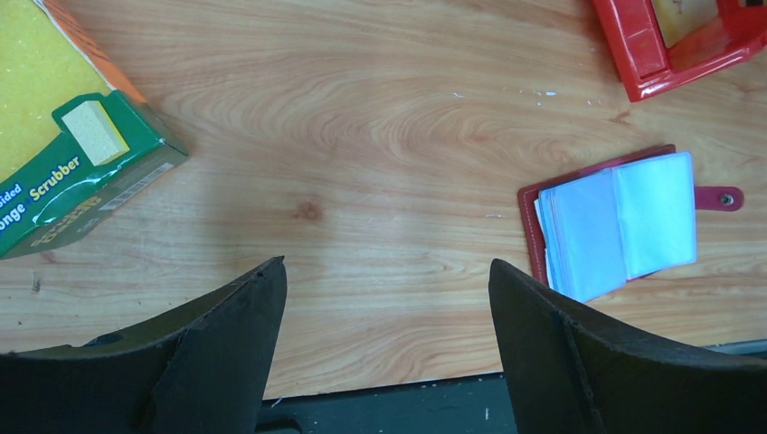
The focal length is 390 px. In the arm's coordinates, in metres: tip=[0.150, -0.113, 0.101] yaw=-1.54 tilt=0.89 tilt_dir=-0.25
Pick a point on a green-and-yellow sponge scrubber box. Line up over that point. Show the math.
Green-and-yellow sponge scrubber box: at (54, 145)
Where the gripper would land: (334, 241)
Gap right in the picture: about -0.115 m
Gap up in the picture: about 0.043 m
Picture right, in the arm's axes = (cos(yaw), sin(yaw)) = (cos(-1.54), sin(-1.54)) = (0.031, -1.000)
Picture up, in the arm's axes = (-sin(yaw), cos(yaw)) = (1.000, 0.031)
Move = gap right * picture right + gap up * picture up = -0.115 * (0.031, -1.000) + 0.043 * (1.000, 0.031) = (0.039, 0.116) m
Target = tip + move = (0.150, -0.113) + (0.039, 0.116) = (0.189, 0.003) m
Length of the move = sqrt(0.039^2 + 0.116^2) = 0.122 m
Already lined up (within 0.02 m)? 0.122 >= 0.02, so no
